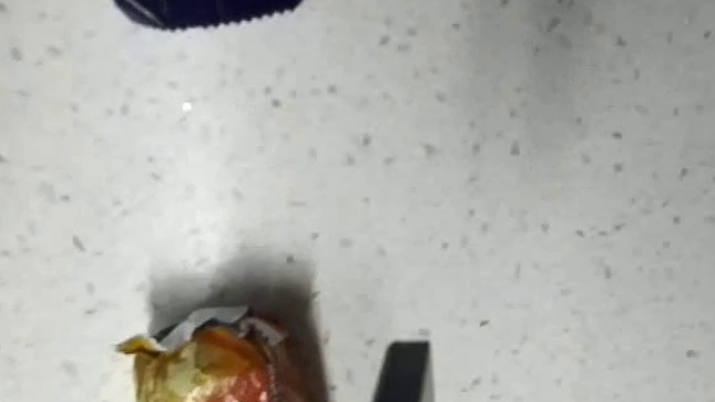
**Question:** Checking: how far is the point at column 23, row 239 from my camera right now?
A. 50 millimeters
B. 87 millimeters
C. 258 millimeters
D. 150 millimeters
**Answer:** C

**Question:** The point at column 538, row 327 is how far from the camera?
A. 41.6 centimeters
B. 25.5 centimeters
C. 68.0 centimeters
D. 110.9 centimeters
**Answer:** B

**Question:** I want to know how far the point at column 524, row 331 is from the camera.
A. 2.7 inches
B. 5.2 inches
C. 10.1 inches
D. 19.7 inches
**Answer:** C

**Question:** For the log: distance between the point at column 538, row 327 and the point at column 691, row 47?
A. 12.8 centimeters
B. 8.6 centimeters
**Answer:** B

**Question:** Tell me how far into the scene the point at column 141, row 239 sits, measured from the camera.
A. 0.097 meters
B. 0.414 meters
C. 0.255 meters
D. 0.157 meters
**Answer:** C

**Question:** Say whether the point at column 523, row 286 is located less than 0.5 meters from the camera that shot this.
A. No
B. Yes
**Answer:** B

